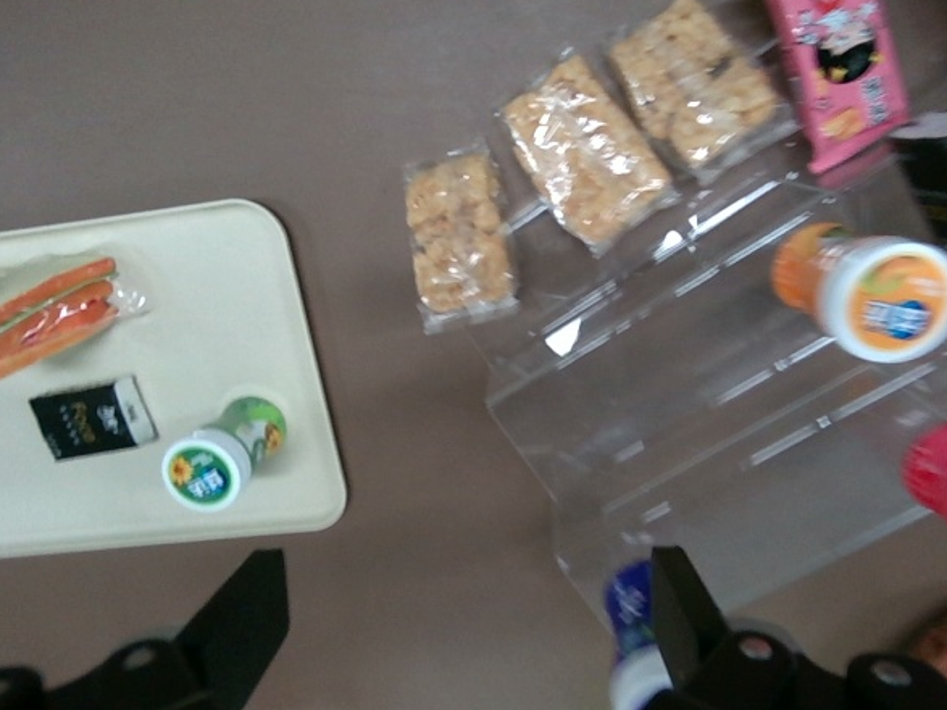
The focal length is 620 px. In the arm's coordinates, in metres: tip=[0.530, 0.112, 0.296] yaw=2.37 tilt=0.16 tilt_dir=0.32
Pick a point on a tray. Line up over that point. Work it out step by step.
Tray: pixel (184, 305)
Spot straight below the gripper: (533, 298)
Gap right in the picture ≈ -0.263 m
Gap up in the picture ≈ -0.002 m
Picture right, in the arm's axes = (cos(yaw), sin(yaw)) = (cos(2.37), sin(2.37)) = (-0.717, 0.697)
Picture up, in the arm's axes = (-sin(yaw), cos(yaw)) = (-0.697, -0.717)
Move = gap right × picture right + gap up × picture up = -0.263 × (-0.717, 0.697) + (-0.002) × (-0.697, -0.717) = (0.190, -0.182) m
Goal = tip + move = (0.530, 0.112) + (0.190, -0.182) = (0.720, -0.070) m
Length of the move = √(0.190² + (-0.182)²) = 0.263 m
Lined up before moving (within 0.02 m)? 0.263 ≥ 0.02, so no
